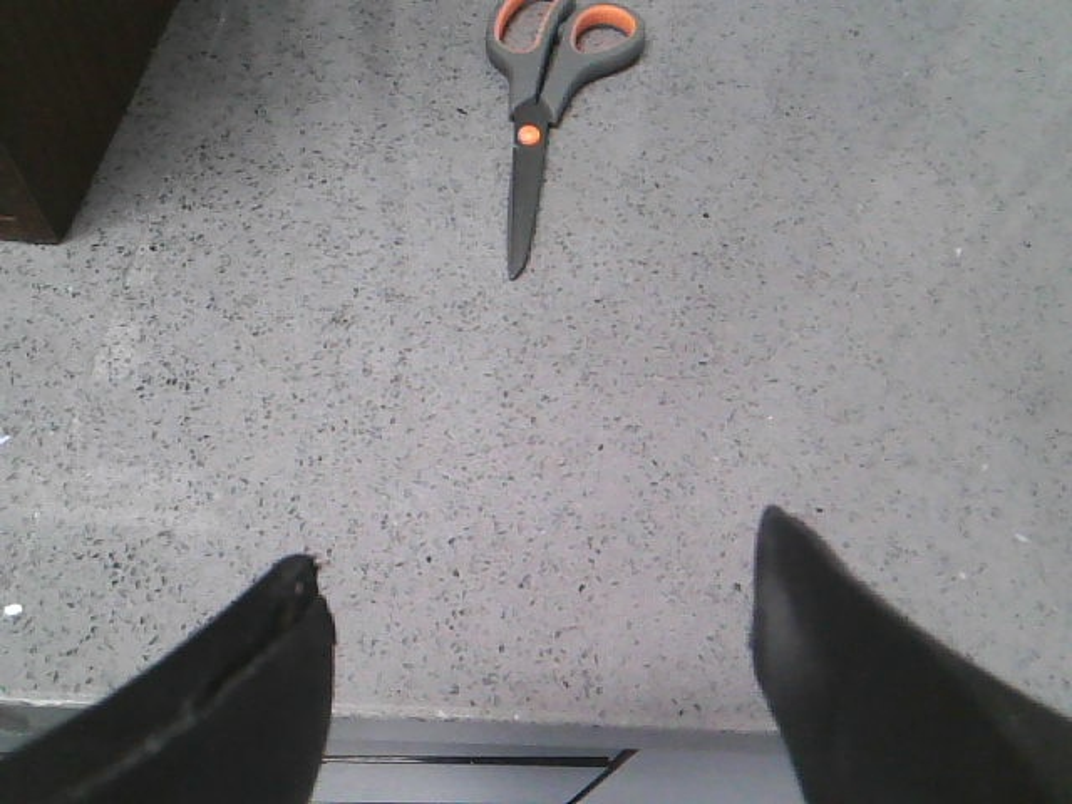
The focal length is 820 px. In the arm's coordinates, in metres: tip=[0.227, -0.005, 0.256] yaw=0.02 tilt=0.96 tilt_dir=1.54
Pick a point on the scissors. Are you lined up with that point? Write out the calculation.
Scissors: pixel (545, 74)
Where the gripper would land if it went straight down: (517, 786)
Offset right in the picture: about 0.014 m
Offset up in the picture: about 0.316 m
Picture right, in the arm's axes = (cos(yaw), sin(yaw)) = (cos(0.02), sin(0.02)) = (1.000, 0.020)
Picture up, in the arm's axes = (-sin(yaw), cos(yaw)) = (-0.020, 1.000)
Move = offset right * picture right + offset up * picture up = 0.014 * (1.000, 0.020) + 0.316 * (-0.020, 1.000) = (0.008, 0.316) m
Goal = tip + move = (0.227, -0.005) + (0.008, 0.316) = (0.235, 0.311) m
Length of the move = sqrt(0.008^2 + 0.316^2) = 0.316 m
Lined up (within 0.02 m)? 0.316 >= 0.02, so no
